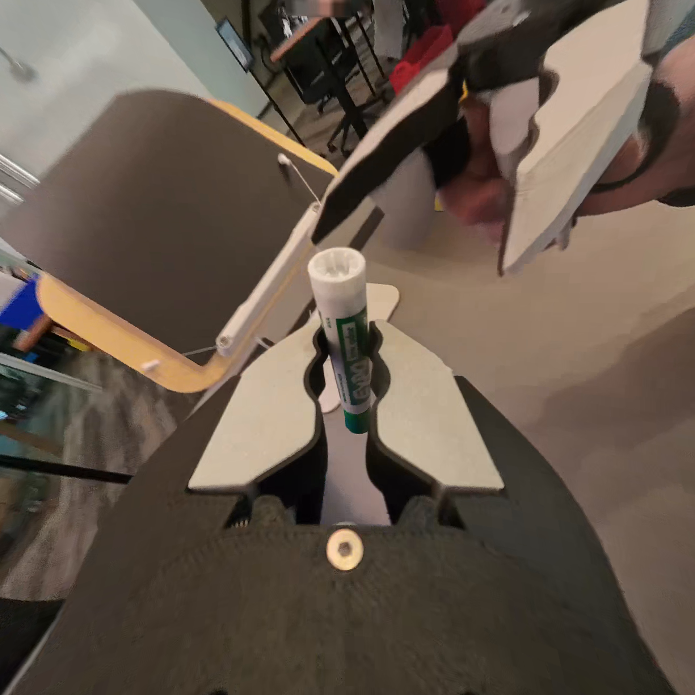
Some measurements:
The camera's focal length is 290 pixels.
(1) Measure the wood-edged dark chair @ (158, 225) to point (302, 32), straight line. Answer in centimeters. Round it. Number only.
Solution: 230
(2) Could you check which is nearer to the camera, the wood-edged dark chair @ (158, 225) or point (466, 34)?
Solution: point (466, 34)
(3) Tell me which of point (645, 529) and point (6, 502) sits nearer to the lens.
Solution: point (645, 529)
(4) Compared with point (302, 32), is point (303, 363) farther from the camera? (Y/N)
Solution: N
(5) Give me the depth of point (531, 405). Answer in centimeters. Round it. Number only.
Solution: 28
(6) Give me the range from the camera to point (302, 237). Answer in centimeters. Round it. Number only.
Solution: 34
